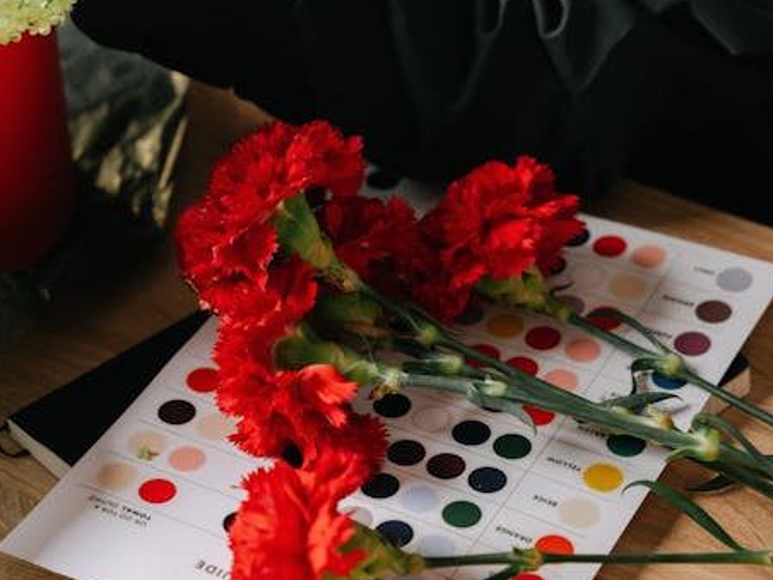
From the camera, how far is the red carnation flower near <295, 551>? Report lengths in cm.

It's roughly 76 centimeters from the lens.

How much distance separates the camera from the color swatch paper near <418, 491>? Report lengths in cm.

Close to 87 centimeters.

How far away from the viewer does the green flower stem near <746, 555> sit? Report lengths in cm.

Looks like 82 centimeters.

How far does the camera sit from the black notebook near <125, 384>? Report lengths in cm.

About 94 centimeters from the camera.

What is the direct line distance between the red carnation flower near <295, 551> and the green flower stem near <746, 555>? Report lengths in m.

I get 0.19 meters.

